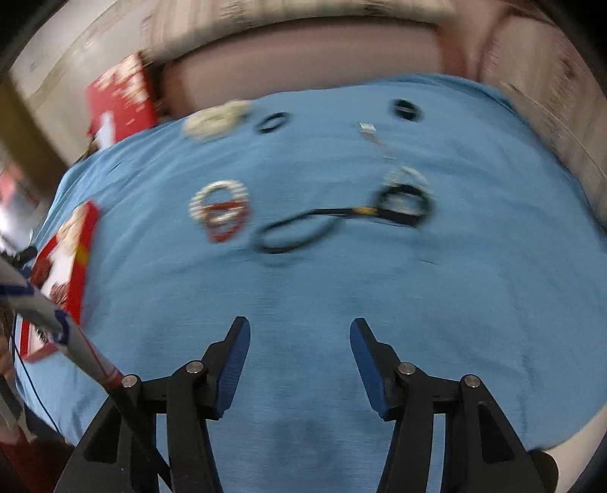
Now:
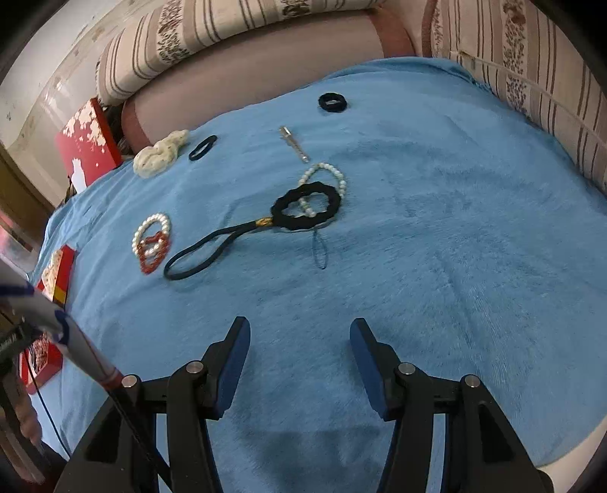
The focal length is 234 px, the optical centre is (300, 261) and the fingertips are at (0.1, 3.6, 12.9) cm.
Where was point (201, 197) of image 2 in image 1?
[280, 172]
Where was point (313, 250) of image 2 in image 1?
[412, 245]
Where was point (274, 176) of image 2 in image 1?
[358, 168]
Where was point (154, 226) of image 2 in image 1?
[220, 193]
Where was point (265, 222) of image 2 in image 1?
[365, 211]
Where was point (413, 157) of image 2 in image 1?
[479, 179]
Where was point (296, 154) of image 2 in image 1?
[377, 151]
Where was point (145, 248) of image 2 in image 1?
[210, 215]
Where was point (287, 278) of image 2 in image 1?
[392, 267]
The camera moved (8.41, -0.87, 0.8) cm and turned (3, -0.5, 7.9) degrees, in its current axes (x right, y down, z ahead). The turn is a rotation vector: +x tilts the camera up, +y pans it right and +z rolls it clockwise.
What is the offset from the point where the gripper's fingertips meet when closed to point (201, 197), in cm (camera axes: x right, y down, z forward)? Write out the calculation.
Same point in image 1: (280, 172)
Lens distortion: too large to triangulate
Depth ~ 24.9 cm
Right of the camera ~ -11.6 cm
Down from the camera ~ -7.5 cm
From the fingertips = (right, down, depth) - fingertips = (-11.6, -7.5, 24.9) - (0.1, 3.6, 12.9) = (-11.7, -11.1, 12.0) cm
If I closed now, would that point be between the fingertips? no
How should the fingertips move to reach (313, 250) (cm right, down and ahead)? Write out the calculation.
Same point in image 1: (412, 245)
Lens distortion: too large to triangulate
Depth ~ 17.3 cm
Right of the camera = (x - centre x) * depth / focal length = (313 - 300) * 17.3 / 234 = 1.0 cm
Down from the camera = (y - centre y) * depth / focal length = (250 - 261) * 17.3 / 234 = -0.8 cm
From the fingertips = (right, down, depth) - fingertips = (1.0, -0.8, 17.3) - (0.1, 3.6, 12.9) = (0.9, -4.4, 4.4) cm
If I closed now, would that point be between the fingertips? no
